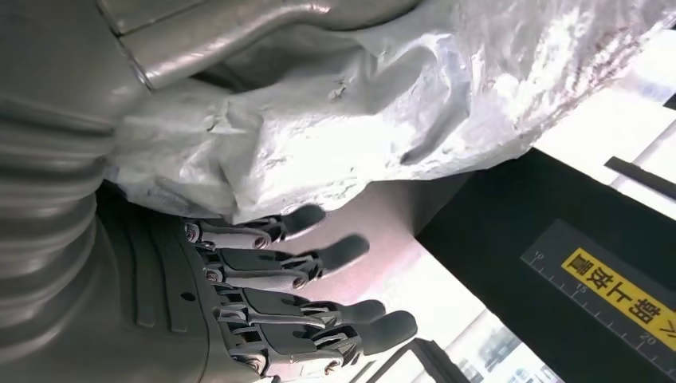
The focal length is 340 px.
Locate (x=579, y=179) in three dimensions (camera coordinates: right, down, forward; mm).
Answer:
(211, -13, 295)

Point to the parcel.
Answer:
[359, 119]

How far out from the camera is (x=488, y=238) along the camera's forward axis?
0.32 meters

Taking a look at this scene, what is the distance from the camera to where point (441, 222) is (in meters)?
0.35

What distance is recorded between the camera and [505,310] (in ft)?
0.96

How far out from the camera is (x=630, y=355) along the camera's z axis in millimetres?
242

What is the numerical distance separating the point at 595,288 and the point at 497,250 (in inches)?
3.00

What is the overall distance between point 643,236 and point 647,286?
3.7 centimetres

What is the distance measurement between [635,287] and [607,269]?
2.0cm

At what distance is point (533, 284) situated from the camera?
0.947 ft

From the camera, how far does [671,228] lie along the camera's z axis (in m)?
0.25

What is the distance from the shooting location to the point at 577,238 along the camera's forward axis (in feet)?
0.93

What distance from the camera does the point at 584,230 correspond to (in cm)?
28.2

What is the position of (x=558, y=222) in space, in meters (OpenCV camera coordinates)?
(0.191, 0.023, 0.294)

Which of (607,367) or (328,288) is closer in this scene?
(607,367)

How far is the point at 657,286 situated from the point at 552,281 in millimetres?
64
